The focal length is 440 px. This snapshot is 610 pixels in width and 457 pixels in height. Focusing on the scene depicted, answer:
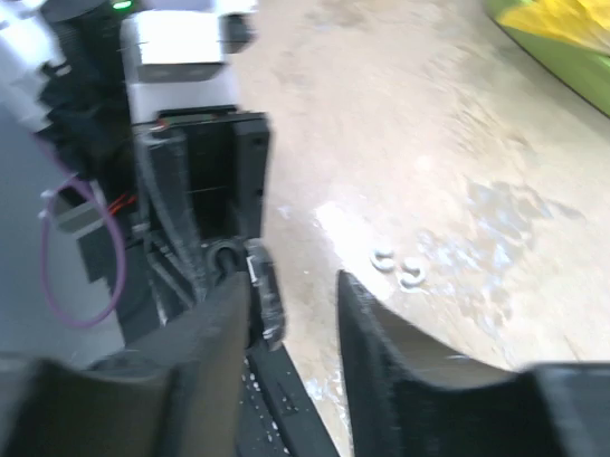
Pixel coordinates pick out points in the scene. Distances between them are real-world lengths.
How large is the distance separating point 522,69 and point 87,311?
0.600 m

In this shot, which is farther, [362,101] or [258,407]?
[362,101]

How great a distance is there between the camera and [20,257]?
526 mm

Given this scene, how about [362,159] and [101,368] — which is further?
[362,159]

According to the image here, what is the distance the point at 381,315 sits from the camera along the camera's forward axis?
101mm

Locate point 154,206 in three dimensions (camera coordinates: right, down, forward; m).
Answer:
(-0.084, -0.012, 0.243)

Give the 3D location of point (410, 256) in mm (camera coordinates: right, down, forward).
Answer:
(112, 30, 468)

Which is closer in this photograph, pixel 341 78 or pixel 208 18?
pixel 208 18

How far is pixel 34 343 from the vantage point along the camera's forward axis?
47.3 centimetres

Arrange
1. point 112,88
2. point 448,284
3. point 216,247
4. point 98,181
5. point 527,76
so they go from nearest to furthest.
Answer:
point 216,247 < point 112,88 < point 448,284 < point 98,181 < point 527,76

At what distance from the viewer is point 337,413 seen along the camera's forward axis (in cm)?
41.0

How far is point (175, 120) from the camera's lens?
24.0cm

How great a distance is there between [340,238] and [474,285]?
0.480 ft

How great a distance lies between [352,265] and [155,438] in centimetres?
42.2

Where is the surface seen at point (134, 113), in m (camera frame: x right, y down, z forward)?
(-0.093, -0.063, 0.238)

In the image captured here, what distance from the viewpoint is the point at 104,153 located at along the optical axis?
43.6 cm

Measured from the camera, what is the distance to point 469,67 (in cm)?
57.2

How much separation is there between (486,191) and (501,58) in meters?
0.204

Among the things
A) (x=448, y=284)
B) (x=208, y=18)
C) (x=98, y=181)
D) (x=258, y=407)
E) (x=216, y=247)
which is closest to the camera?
(x=208, y=18)

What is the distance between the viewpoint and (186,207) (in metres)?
0.247

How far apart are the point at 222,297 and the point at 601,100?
1.787ft

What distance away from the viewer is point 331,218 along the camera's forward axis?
1.644 ft

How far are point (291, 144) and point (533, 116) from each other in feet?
0.959
